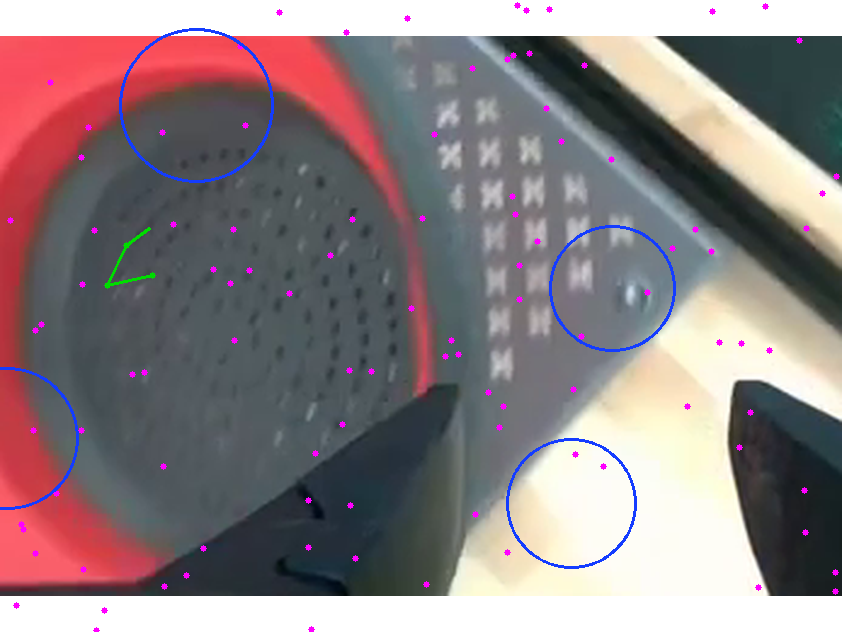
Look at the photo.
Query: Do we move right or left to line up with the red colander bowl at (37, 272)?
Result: Left.
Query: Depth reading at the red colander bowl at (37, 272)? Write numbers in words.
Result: Two hundred thirty-four millimetres.
